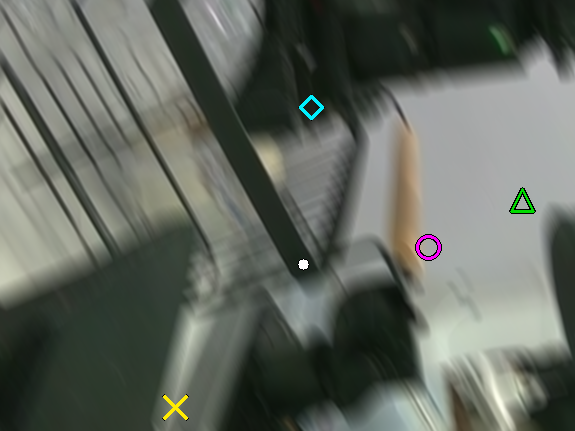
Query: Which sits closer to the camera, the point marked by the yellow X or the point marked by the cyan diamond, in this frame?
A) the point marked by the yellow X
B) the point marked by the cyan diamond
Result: B
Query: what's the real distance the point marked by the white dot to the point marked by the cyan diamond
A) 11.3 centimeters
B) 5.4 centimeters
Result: A
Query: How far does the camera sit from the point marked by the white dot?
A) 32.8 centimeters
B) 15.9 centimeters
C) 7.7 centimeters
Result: A
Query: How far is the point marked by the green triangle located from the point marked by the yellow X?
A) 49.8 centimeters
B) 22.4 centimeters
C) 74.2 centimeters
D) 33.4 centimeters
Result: A
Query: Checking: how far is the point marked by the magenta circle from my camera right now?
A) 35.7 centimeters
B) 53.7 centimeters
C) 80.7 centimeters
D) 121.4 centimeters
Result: C
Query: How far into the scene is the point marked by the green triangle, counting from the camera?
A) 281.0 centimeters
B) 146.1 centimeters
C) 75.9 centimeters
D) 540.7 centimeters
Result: C
